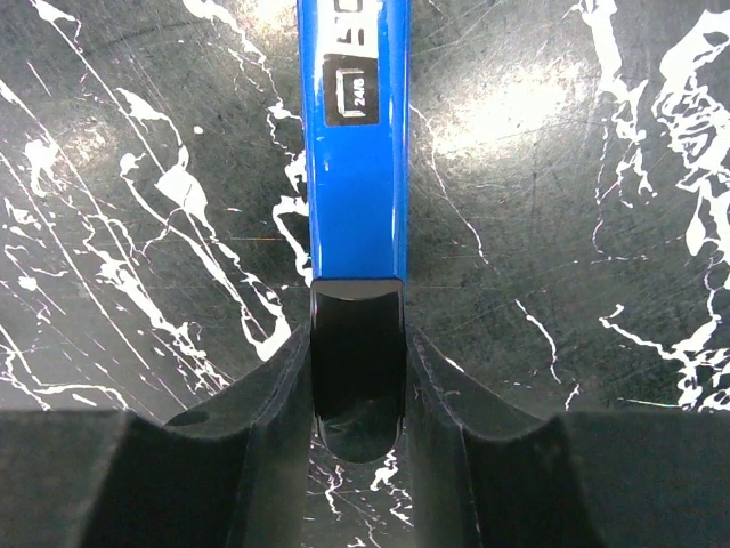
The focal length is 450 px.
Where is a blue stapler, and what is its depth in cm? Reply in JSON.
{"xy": [355, 127], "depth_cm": 11.0}
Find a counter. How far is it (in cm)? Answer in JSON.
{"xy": [593, 228], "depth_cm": 16.8}
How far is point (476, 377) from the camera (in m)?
0.206
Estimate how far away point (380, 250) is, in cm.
12.0
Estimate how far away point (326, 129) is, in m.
0.110
